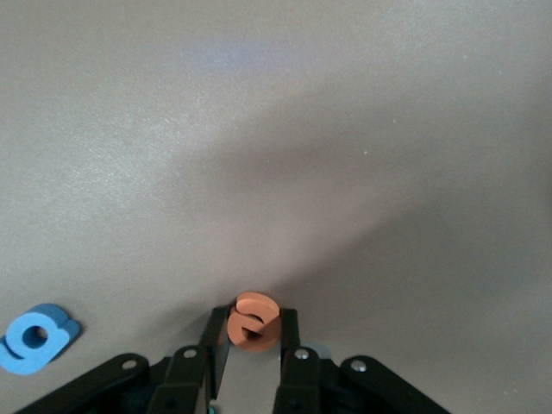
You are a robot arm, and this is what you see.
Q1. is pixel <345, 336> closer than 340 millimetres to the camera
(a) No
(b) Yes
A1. (b)

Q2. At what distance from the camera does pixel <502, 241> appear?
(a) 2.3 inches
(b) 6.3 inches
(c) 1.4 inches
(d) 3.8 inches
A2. (b)

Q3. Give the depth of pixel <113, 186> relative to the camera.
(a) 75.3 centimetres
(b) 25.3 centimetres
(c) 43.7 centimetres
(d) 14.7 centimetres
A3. (d)

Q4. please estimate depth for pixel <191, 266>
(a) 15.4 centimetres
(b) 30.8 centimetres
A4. (a)

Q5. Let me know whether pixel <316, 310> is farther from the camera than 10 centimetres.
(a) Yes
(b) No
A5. (a)

